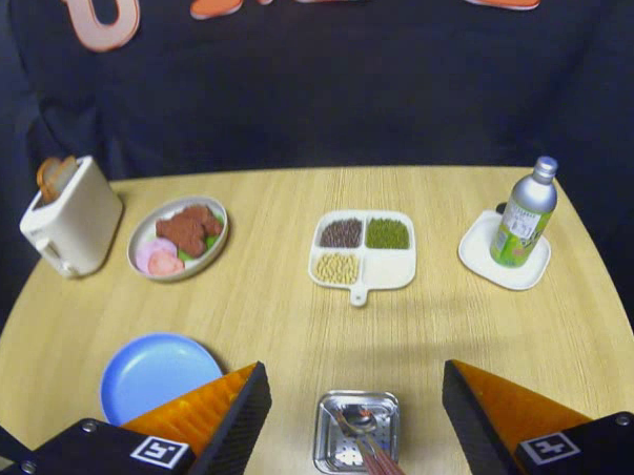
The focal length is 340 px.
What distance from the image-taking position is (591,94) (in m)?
0.47

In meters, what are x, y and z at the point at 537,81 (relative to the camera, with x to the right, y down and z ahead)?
(0.411, -0.344, 0.491)

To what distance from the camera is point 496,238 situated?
431 mm

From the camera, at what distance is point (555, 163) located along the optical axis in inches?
12.13

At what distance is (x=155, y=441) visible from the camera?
0.07 metres

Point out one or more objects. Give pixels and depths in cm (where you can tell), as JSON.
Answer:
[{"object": "blue plate", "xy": [148, 370], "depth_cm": 40.7}, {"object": "small metal tray", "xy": [332, 443]}, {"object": "wooden counter", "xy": [273, 311], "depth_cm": 46.7}]

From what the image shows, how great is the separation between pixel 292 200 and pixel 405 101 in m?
0.31

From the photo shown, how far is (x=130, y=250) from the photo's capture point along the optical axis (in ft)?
1.85

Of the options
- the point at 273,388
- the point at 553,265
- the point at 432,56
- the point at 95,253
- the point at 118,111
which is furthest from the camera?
the point at 118,111

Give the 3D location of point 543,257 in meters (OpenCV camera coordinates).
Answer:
(0.335, 0.037, 0.434)

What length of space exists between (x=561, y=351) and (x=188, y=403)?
43.8 centimetres

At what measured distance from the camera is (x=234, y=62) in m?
0.58

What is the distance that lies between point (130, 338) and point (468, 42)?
79.0 centimetres

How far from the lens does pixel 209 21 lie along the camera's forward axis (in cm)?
50.8

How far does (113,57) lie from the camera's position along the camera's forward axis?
0.59m

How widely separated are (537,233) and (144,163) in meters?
0.93

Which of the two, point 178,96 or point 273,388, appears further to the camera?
point 178,96

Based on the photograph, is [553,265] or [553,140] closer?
[553,265]
